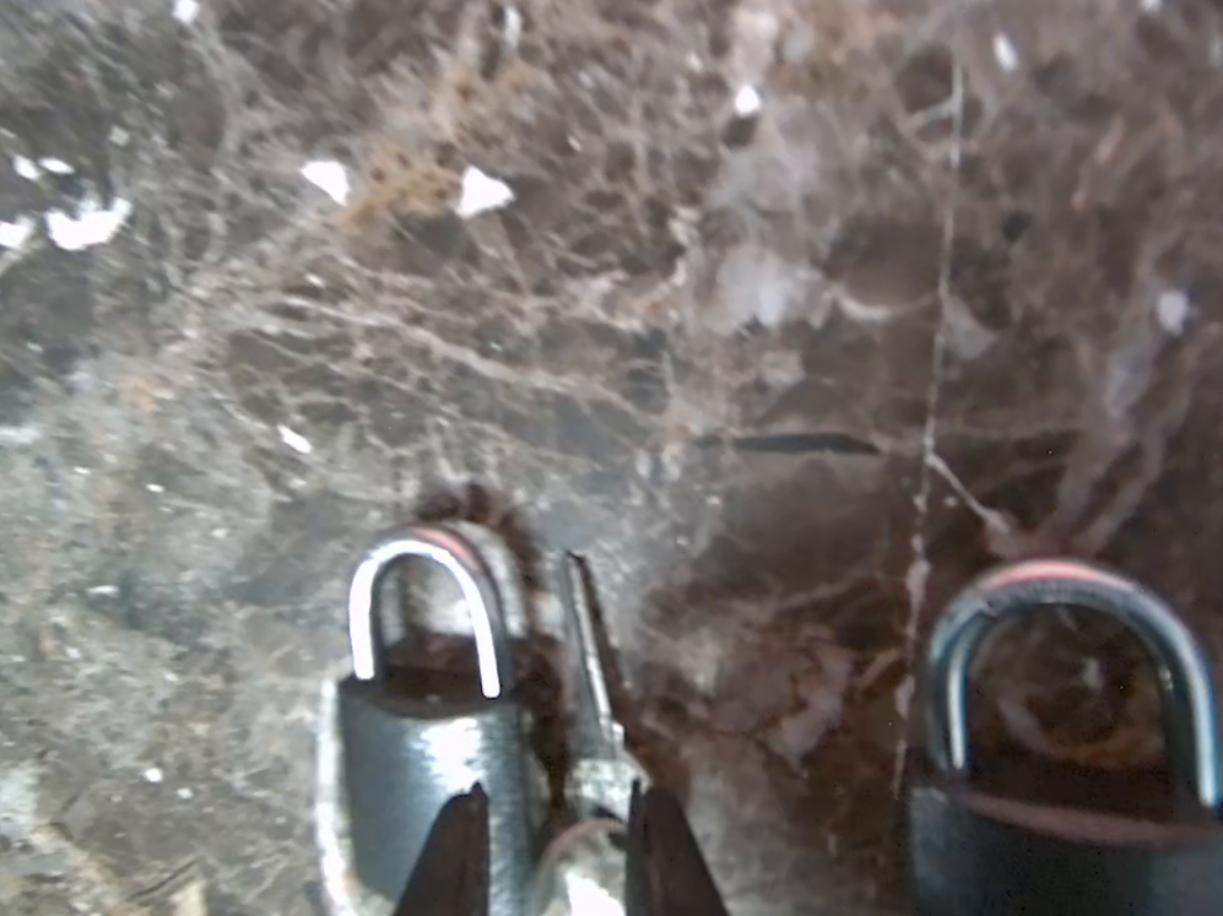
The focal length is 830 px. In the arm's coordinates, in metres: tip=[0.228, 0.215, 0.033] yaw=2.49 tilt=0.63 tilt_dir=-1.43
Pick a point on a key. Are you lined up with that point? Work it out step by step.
Key: at (593, 720)
Going straight down, the gripper lands at: (616, 745)
Gap right in the picture ≈ -0.003 m
Gap up in the picture ≈ 0.003 m
Picture right, in the arm's axes = (cos(yaw), sin(yaw)) = (cos(2.49), sin(2.49)) = (-0.795, 0.606)
Picture up, in the arm's axes = (-sin(yaw), cos(yaw)) = (-0.606, -0.795)
Move = gap right × picture right + gap up × picture up = -0.003 × (-0.795, 0.606) + 0.003 × (-0.606, -0.795) = (0.001, -0.004) m
Goal = tip + move = (0.228, 0.215) + (0.001, -0.004) = (0.229, 0.211) m
Distance to move = √(0.001² + (-0.004)²) = 0.004 m
Lined up (within 0.02 m)? 0.004 < 0.02, so yes
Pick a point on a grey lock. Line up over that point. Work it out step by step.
Grey lock: at (433, 763)
Going straight down, the gripper lands at: (616, 745)
Gap right in the picture ≈ -0.022 m
Gap up in the picture ≈ -0.001 m
Picture right, in the arm's axes = (cos(yaw), sin(yaw)) = (cos(2.49), sin(2.49)) = (-0.795, 0.606)
Picture up, in the arm's axes = (-sin(yaw), cos(yaw)) = (-0.606, -0.795)
Move = gap right × picture right + gap up × picture up = -0.022 × (-0.795, 0.606) + (-0.001) × (-0.606, -0.795) = (0.018, -0.013) m
Goal = tip + move = (0.228, 0.215) + (0.018, -0.013) = (0.246, 0.202) m
Distance to move = √(0.018² + (-0.013)²) = 0.022 m
Lined up before moving (within 0.02 m)? 0.022 ≥ 0.02, so no
